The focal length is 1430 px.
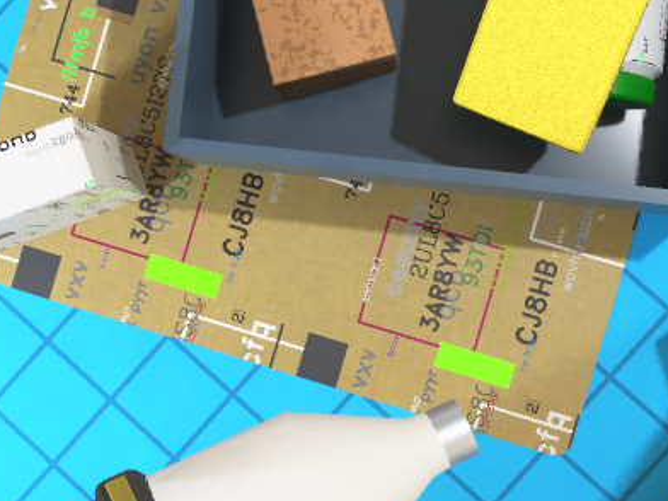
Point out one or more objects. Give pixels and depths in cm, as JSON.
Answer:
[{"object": "sponge", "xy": [561, 19], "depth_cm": 73.2}, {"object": "box", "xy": [26, 186], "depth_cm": 71.3}]

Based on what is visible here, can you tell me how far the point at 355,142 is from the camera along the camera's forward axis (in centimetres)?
86.6

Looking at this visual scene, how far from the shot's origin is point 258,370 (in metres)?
0.872

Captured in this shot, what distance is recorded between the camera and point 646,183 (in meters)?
0.859

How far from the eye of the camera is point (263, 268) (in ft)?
2.858

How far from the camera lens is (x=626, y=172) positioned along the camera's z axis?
0.859 meters

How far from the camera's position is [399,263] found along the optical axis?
86.8 cm

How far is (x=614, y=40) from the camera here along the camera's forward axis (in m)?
0.727

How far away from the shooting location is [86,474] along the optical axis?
87.6cm
